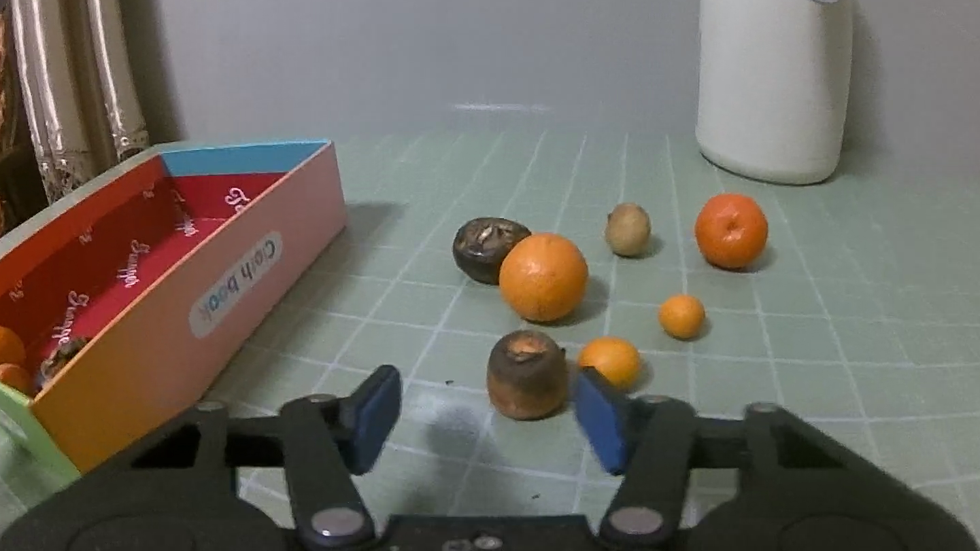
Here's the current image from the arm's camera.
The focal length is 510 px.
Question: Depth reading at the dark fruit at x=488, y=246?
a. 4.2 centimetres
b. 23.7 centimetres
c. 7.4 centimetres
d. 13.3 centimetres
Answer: b.

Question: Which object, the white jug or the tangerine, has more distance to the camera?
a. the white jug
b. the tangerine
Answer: a.

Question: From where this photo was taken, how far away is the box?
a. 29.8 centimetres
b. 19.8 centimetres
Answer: b.

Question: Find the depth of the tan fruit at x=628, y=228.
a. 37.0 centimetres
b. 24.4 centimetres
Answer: b.

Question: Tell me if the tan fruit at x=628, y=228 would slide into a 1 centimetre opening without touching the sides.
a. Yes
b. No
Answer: b.

